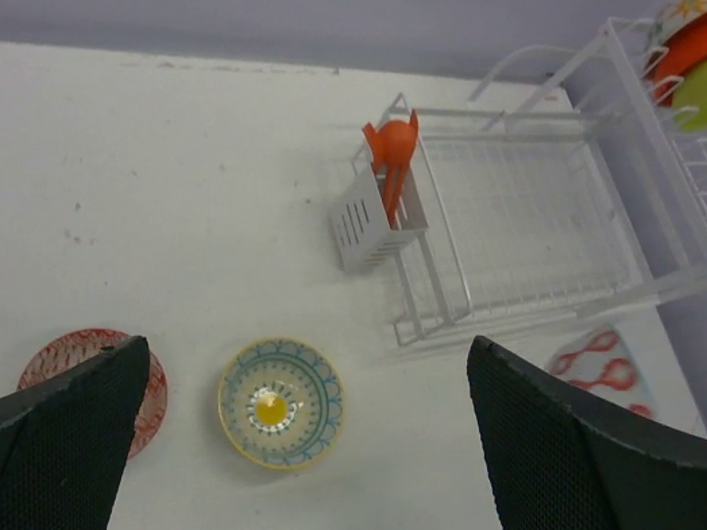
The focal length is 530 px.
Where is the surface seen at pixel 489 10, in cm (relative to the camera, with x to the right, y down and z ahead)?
(19.2, -36.2, 76.3)

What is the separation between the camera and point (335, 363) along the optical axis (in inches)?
22.74

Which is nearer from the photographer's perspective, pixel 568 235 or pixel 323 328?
pixel 323 328

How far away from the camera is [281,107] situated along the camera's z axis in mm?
682

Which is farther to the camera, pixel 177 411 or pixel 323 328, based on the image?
pixel 323 328

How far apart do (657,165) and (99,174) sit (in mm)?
806

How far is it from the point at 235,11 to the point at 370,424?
514mm

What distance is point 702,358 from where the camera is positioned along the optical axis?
32.02 inches

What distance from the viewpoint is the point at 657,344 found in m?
0.80

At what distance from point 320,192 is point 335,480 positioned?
337 millimetres

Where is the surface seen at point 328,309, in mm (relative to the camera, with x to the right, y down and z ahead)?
(-29, 51, 600)

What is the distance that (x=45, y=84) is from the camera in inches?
22.25

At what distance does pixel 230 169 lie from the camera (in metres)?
0.62

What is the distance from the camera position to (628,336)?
0.78m

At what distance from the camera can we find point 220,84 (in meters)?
0.66

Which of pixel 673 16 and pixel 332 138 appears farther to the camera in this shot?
pixel 332 138

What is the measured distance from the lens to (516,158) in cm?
82.6

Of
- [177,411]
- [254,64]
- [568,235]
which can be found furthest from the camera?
[568,235]

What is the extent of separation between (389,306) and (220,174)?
25.2cm

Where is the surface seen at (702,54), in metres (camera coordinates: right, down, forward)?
(0.347, -0.210, 0.541)

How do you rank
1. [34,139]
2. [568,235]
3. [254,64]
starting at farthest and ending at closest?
[568,235] → [254,64] → [34,139]

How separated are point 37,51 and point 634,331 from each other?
2.840 feet

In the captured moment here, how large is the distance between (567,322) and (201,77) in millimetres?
586
